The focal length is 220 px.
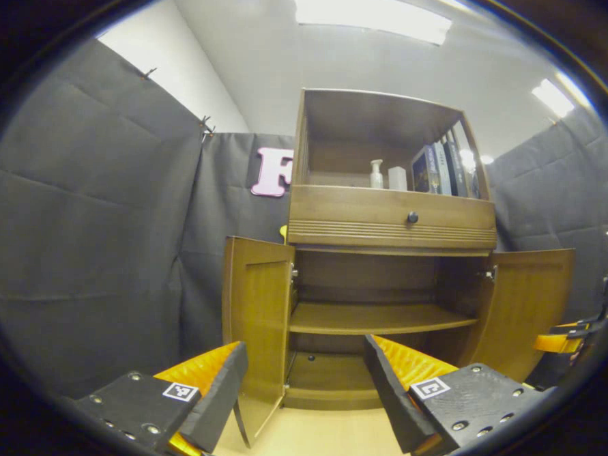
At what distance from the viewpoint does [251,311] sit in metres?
0.294

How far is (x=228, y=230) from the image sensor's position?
3.554 ft

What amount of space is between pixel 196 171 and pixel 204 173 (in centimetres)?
5.9

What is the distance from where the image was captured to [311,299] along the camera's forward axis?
2.738 feet

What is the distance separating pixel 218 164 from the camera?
3.859 ft

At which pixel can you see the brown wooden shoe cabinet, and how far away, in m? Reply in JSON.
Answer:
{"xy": [391, 222], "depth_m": 0.495}

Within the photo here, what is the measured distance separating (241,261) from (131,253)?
75.2cm

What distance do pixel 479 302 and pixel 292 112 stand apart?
2856 millimetres

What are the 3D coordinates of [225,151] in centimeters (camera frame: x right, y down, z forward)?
(-48.2, -54.0, 121.0)

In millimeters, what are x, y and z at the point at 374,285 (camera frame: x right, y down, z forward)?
(288, 264, 822)

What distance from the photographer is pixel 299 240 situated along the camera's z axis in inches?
20.00

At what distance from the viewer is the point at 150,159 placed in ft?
2.624

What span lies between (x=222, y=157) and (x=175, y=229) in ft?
1.871

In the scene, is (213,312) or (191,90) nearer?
(213,312)

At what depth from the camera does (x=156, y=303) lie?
75.0cm

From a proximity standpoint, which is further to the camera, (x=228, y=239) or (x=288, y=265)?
(x=288, y=265)

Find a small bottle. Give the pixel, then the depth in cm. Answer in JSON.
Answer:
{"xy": [377, 175], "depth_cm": 75.7}

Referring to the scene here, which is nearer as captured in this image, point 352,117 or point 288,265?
point 288,265

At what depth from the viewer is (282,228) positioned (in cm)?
112.7
